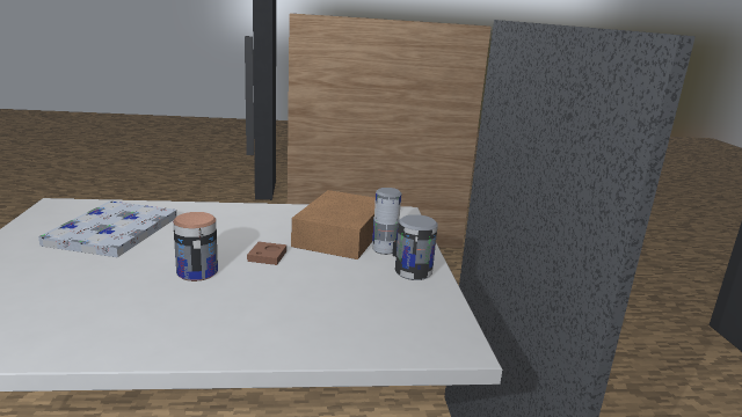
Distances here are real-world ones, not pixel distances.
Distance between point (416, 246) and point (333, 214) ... 23 cm
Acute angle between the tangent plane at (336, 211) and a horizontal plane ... 0°
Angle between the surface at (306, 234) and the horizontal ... 90°
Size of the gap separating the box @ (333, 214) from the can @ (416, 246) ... 8 cm
